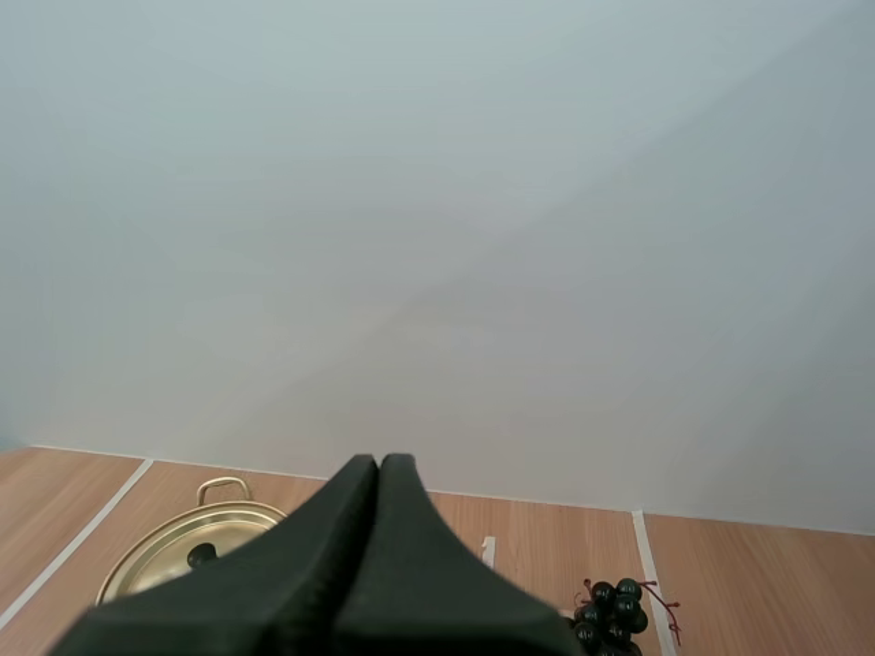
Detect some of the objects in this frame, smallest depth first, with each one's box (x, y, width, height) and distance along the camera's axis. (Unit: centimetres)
black grape bunch: [569, 578, 112, 78], 42.2 cm
gold pot with lid: [96, 477, 190, 127], 49.7 cm

